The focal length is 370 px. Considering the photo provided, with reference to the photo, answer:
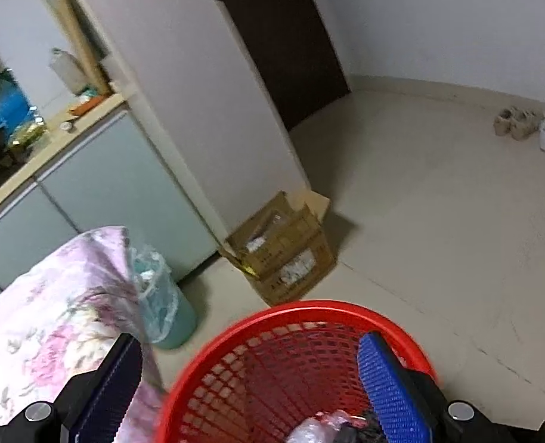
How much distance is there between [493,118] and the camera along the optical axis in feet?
4.841

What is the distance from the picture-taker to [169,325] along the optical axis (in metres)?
1.119

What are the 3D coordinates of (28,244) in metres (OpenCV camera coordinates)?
(-0.810, 0.065, 1.025)

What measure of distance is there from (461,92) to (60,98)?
6.419 ft

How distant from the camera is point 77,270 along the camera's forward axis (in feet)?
1.513

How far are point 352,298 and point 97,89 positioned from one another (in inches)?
42.09

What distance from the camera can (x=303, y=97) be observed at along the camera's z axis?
2.177 metres

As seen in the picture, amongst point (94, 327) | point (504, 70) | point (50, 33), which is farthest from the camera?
point (504, 70)

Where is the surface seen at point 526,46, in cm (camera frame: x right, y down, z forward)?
(111.6, -78.2, 118.0)

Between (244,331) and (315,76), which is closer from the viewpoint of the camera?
(244,331)

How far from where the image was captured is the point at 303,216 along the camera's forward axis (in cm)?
109.1

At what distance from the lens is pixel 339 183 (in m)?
1.566

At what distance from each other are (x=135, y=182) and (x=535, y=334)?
51.50 inches

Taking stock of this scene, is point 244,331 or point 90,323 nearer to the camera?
point 244,331

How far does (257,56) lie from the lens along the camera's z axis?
6.346 feet

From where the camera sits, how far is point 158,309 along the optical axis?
43.17 inches

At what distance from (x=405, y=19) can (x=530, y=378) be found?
5.645 ft
